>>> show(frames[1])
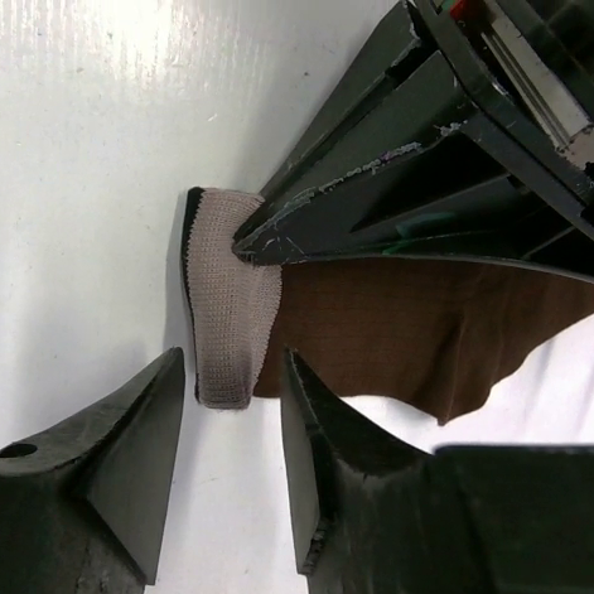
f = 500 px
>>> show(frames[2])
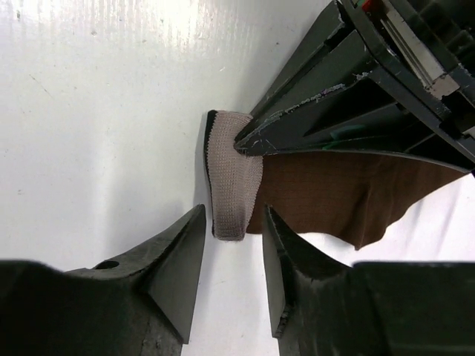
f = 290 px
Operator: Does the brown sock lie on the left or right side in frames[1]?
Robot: right
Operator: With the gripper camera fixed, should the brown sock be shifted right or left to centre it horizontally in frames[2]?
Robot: left
